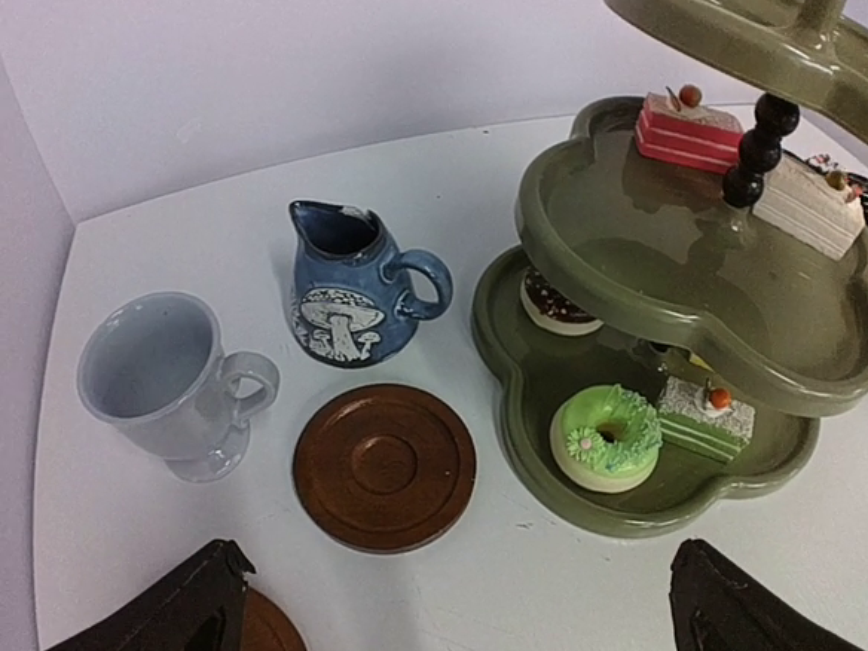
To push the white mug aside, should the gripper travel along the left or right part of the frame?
left
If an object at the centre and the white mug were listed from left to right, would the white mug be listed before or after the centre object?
before
